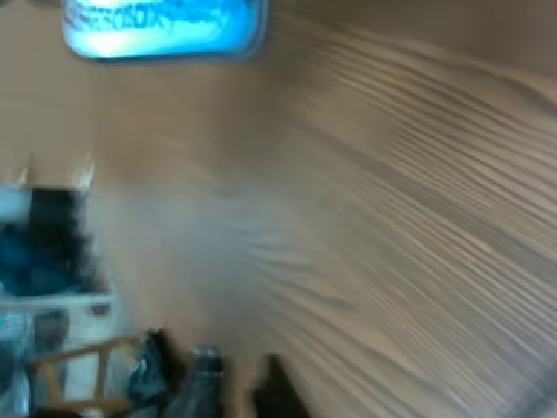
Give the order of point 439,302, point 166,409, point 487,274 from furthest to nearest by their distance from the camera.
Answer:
point 166,409, point 439,302, point 487,274

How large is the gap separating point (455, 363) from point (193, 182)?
331 millimetres

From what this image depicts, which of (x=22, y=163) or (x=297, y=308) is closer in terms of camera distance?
(x=297, y=308)

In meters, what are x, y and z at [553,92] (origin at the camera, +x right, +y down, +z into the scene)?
(0.125, -0.053, 0.230)

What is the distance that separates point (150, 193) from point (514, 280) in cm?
46.7

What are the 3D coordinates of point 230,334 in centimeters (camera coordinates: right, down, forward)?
(-4.4, 11.2, 44.8)

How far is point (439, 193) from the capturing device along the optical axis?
0.277 m

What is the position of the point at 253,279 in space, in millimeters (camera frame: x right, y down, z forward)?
(-22, 59, 421)

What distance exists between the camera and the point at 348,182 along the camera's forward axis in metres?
0.334

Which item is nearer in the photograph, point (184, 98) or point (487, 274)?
point (487, 274)

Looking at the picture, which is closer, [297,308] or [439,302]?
[439,302]

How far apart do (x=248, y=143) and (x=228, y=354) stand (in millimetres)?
190

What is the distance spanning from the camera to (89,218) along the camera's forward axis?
836 millimetres

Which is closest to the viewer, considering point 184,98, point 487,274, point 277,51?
point 487,274

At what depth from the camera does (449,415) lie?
0.267m

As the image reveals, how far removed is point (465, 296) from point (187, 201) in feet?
1.097

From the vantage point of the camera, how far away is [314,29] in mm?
369

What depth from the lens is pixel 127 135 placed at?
27.45 inches

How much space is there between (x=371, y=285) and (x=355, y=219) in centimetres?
4.3

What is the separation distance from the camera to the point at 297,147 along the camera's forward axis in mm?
379

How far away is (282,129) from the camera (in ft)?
1.299

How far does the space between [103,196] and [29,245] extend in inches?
110.70

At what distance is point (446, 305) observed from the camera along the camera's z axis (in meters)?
0.272
